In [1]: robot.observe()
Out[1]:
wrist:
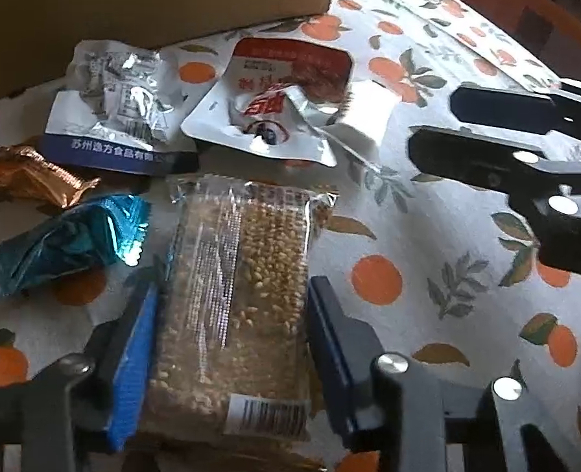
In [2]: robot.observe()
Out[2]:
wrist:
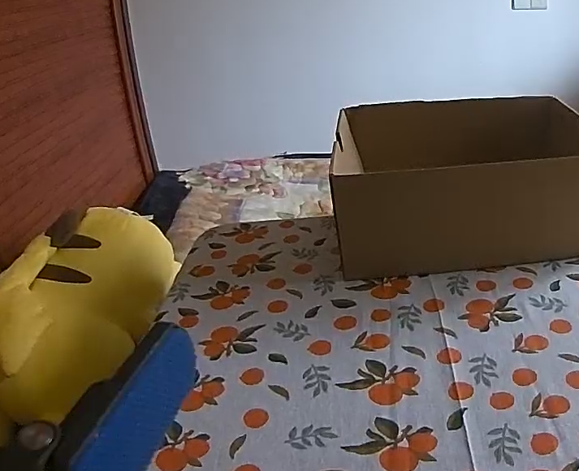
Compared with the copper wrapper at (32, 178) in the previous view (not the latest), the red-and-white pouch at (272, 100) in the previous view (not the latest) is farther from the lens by 1.7 inches.
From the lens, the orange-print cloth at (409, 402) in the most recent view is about 14.5 inches away.
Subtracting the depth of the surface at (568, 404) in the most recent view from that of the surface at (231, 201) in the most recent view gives 39.0 inches.
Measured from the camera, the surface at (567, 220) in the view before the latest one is 3.5 inches away.
